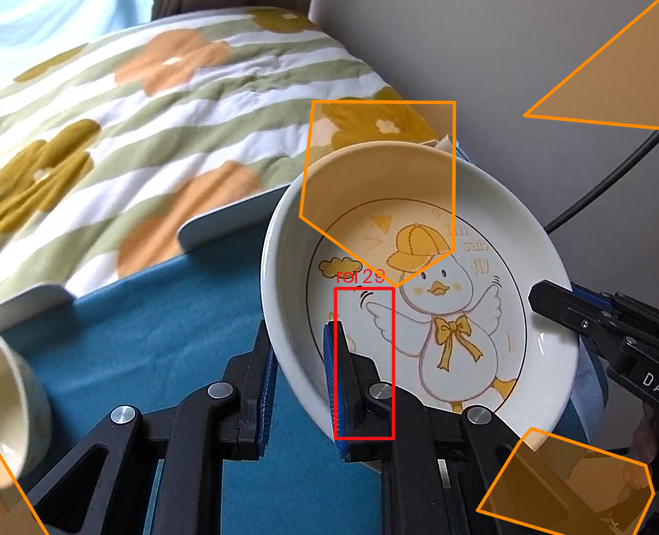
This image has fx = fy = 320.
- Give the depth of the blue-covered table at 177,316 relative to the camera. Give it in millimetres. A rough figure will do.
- It's about 208 mm away.
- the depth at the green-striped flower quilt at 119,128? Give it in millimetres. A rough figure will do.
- Looks like 467 mm.
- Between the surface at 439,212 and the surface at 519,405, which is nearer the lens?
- That would be the surface at 519,405.
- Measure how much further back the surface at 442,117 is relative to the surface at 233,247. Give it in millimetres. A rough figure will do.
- Roughly 475 mm.
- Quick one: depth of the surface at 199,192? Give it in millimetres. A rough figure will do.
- Maybe 452 mm.
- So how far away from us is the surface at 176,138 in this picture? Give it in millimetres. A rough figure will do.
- Somewhere near 473 mm.
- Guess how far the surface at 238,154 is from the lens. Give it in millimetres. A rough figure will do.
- It's about 498 mm away.
